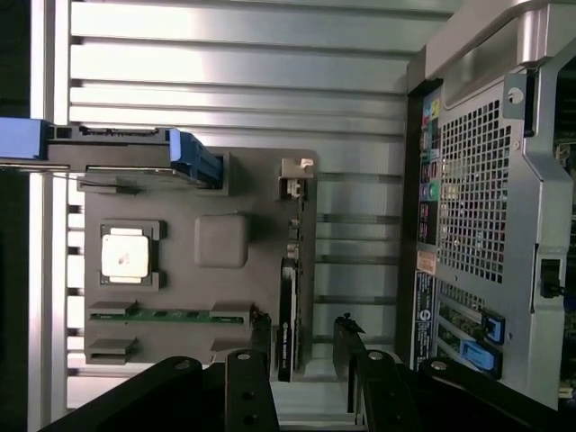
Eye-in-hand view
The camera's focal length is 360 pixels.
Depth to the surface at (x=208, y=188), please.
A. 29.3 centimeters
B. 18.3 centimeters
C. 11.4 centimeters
A.
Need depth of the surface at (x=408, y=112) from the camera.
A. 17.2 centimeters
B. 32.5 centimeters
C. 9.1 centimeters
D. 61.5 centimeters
B.
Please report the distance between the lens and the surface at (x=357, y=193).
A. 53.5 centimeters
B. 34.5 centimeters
B.
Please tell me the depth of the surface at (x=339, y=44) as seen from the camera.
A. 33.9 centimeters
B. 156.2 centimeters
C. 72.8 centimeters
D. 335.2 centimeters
A.
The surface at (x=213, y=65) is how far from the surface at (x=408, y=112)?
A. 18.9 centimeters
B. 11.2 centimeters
A.
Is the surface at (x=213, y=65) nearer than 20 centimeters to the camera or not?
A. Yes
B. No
B.
